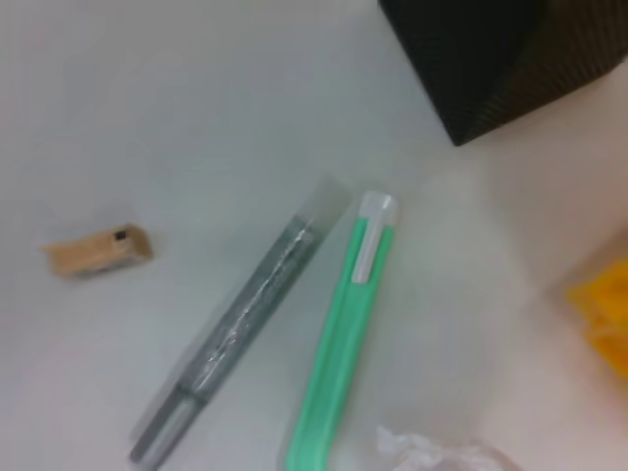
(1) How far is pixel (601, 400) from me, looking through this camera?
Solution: Depth: 22.6 cm.
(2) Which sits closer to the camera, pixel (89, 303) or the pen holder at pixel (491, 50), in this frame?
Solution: That would be the pen holder at pixel (491, 50).
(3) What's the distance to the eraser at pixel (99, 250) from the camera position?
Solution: 22.0 cm.
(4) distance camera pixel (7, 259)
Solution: Approximately 24.2 cm.
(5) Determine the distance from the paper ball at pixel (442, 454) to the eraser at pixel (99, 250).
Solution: Somewhere around 14.7 cm.
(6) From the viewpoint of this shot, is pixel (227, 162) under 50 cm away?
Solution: yes
